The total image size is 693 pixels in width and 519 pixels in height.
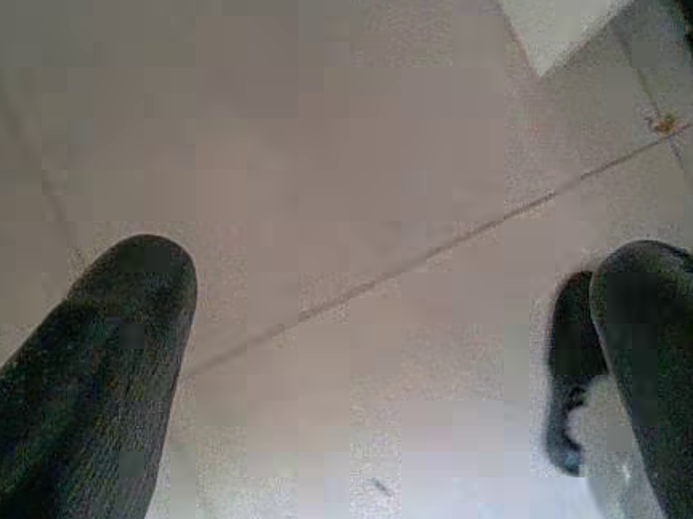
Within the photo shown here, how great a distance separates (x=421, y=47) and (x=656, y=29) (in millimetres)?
211

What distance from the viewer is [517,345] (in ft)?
1.965

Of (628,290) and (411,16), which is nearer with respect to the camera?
(628,290)

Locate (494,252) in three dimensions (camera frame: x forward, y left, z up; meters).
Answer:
(0.596, -0.135, 0.007)

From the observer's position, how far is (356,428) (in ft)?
2.030

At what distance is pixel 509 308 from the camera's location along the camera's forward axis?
598mm

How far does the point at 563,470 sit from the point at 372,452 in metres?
0.174

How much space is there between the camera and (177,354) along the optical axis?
96 mm

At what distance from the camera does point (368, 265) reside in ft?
1.992

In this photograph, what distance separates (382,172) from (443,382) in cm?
20.3

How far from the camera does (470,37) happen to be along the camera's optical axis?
58.9cm

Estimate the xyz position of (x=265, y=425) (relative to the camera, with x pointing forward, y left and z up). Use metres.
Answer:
(0.626, 0.077, -0.158)

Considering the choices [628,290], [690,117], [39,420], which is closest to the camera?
[39,420]

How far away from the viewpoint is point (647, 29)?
574 millimetres

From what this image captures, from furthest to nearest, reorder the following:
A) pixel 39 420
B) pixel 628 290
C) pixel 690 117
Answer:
pixel 690 117 → pixel 628 290 → pixel 39 420

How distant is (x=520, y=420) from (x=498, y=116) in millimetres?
281

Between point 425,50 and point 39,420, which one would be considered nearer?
point 39,420

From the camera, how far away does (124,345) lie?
73mm

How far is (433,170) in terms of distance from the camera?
597 mm

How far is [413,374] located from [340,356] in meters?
0.069

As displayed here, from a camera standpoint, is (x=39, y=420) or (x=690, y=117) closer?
(x=39, y=420)

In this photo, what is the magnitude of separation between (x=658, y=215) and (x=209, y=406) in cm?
45.2

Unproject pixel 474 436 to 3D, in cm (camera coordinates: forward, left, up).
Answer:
(60.8, -11.8, -16.4)
